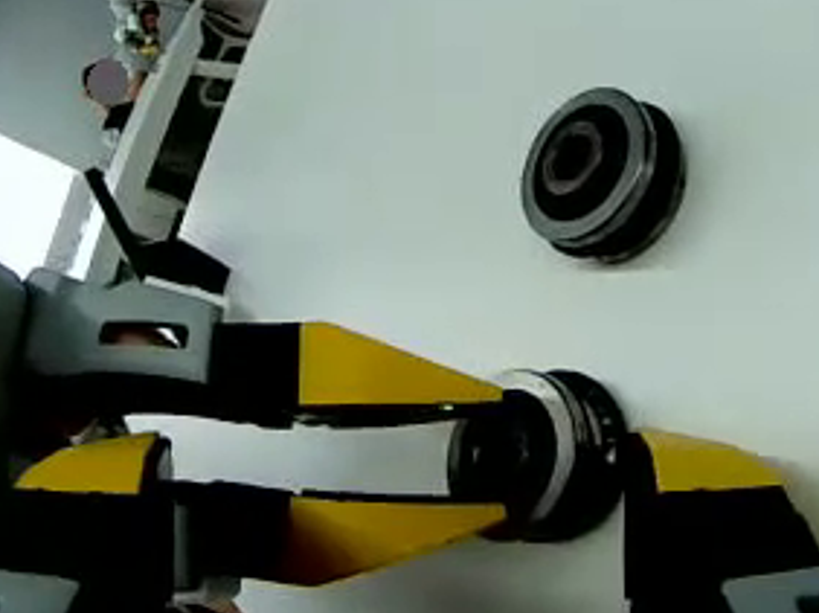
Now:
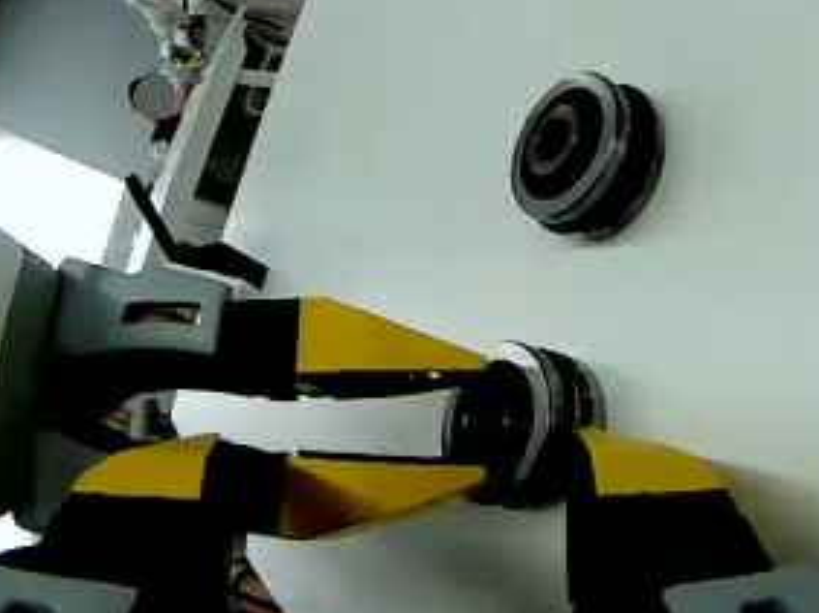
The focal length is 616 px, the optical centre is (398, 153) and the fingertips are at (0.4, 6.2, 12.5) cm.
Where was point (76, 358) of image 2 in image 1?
[49, 380]
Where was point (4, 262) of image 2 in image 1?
out of view
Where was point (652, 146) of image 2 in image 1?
[674, 169]
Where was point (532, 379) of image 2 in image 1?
[553, 410]
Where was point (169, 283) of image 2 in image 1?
[151, 300]
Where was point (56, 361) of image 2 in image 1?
[26, 382]
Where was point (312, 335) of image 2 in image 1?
[314, 364]
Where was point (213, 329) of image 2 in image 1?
[203, 355]
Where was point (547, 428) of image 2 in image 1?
[571, 460]
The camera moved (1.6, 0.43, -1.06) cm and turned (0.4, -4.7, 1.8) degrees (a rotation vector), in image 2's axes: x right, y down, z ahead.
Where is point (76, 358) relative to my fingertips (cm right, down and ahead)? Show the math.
Match in image 1: (49, 380)
Lens distortion: large, but it mostly cancels out here
With the camera's turn undone = (49, 380) rotated by (-0.4, 4.7, -1.8) degrees = (119, 385)
Disparity in x = 119 - 76 = 43 px
Pixels from centre = 119 - 398 = -279 px
Depth = (focal length · move right - pixels from centre · move ahead) / disparity = (616 · 1.6 - (-279) · (-1.06)) / 43 = (985.6 - 295.74) / 43 = 689.86 / 43 = 16.0 cm
Right of the camera ≈ -9.7 cm
Down from the camera ≈ 6.2 cm
From the fingertips = (right, down, depth) - fingertips = (-9.7, 6.2, 16.0) - (0.4, 6.2, 12.5) = (-10.1, 0.0, 3.5) cm
Is that point where the fingertips would close? no
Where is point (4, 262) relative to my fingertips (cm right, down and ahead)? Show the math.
Match in image 1: out of view, so can't triangulate
Estimated depth ≈ 13.1 cm
Right of the camera ≈ -10.0 cm
Down from the camera ≈ 2.8 cm
From the fingertips = (right, down, depth) - fingertips = (-10.0, 2.8, 13.1) - (0.4, 6.2, 12.5) = (-10.4, -3.4, 0.6) cm
Is that point where the fingertips would close? no
